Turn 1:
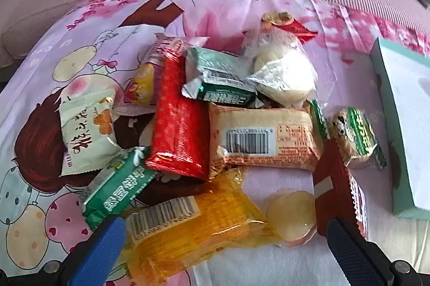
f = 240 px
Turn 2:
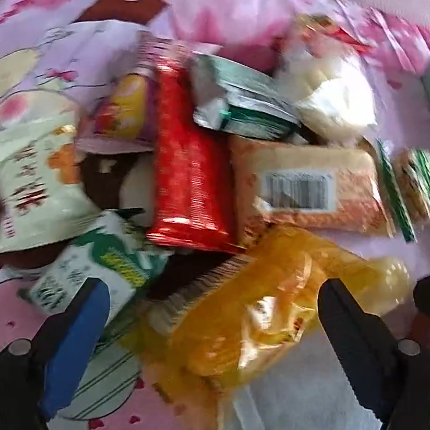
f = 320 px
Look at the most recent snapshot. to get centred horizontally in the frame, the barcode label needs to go left.
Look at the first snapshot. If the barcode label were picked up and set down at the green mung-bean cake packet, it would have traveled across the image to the left.
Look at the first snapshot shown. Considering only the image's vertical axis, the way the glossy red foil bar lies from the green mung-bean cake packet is up.
